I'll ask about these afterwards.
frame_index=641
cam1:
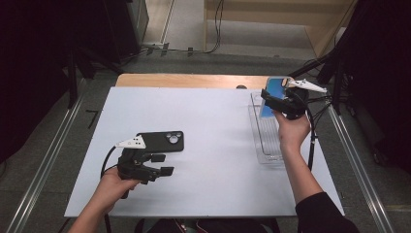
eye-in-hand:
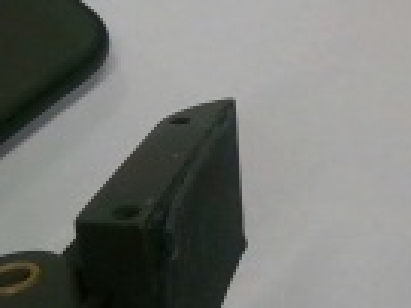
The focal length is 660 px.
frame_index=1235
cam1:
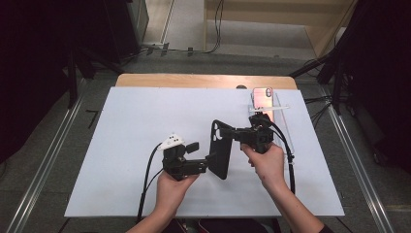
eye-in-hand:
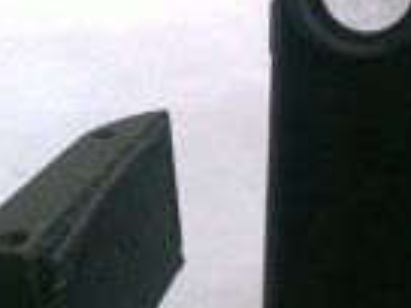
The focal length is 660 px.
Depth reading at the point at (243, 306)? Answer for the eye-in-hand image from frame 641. ~17.2 centimetres.
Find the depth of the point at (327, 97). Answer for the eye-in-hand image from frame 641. ~21.2 centimetres.
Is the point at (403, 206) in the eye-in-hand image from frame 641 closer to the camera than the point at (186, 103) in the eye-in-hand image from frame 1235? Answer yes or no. Yes.
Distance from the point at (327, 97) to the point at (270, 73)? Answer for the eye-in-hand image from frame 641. ~2.0 centimetres.
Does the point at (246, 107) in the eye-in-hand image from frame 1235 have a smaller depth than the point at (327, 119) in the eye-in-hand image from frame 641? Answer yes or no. No.
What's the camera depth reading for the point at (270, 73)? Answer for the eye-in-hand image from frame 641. ~21.2 centimetres.
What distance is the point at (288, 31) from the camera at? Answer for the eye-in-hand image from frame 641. ~22.3 centimetres.
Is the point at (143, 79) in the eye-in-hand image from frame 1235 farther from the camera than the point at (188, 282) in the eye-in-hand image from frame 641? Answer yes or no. Yes.
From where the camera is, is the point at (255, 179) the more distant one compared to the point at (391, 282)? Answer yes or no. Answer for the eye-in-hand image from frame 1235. Yes.
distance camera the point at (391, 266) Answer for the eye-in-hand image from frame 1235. ~13.3 centimetres.
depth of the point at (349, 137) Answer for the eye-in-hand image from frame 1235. ~12.7 centimetres.
